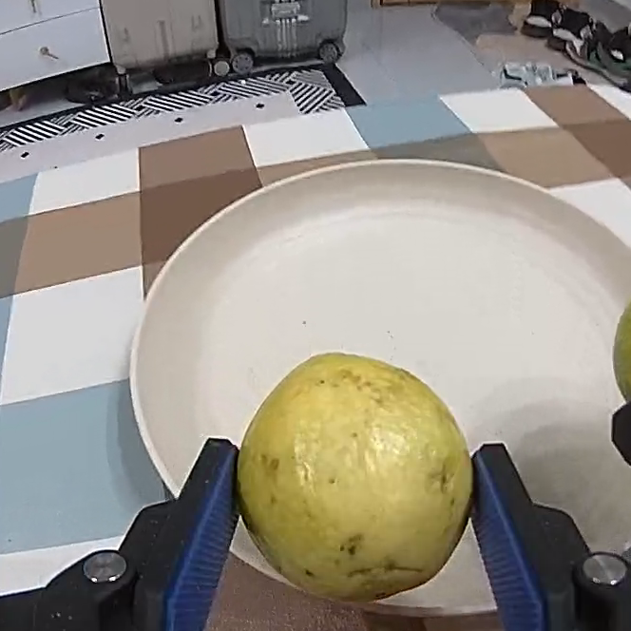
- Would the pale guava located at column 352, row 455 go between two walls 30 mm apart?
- Nope
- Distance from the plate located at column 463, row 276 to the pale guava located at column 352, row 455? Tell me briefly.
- 155 mm
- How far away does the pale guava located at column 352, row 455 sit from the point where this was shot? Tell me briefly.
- I'd estimate 98 mm.
